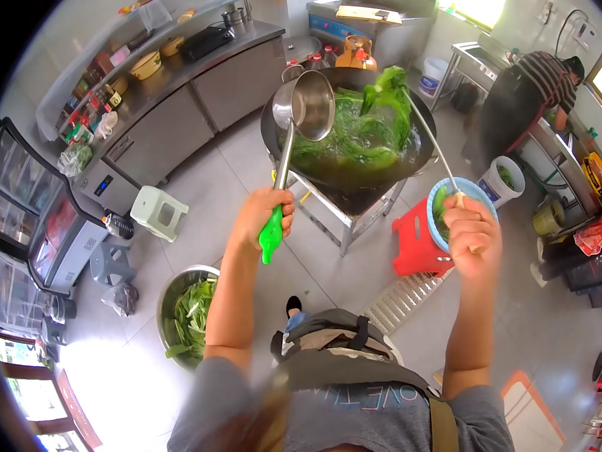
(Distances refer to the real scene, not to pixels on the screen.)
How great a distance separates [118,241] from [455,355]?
6.761ft

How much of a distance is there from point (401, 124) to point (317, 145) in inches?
11.08

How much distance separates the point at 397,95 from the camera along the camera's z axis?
577 mm

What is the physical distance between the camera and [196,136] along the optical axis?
1.470 metres

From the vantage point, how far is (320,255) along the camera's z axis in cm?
140.5

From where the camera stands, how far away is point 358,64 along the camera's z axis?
128.6 cm

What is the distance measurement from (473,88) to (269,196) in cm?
259.9

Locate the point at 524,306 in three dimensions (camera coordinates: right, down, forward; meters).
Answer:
(1.590, 0.582, 0.985)

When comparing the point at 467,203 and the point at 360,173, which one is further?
the point at 360,173

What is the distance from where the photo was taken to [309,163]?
0.716m

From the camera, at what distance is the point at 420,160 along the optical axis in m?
0.674

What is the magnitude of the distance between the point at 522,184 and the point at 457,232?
1.736 meters

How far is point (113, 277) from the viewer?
1386 mm

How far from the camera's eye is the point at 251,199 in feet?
1.040

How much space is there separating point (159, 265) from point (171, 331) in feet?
1.554

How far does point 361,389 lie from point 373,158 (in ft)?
2.148

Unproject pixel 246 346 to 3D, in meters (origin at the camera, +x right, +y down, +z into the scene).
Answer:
(-0.095, 0.196, 0.336)

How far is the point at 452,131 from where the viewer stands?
1.750m

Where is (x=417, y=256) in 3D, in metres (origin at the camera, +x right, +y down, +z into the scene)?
(0.590, 0.153, 1.058)
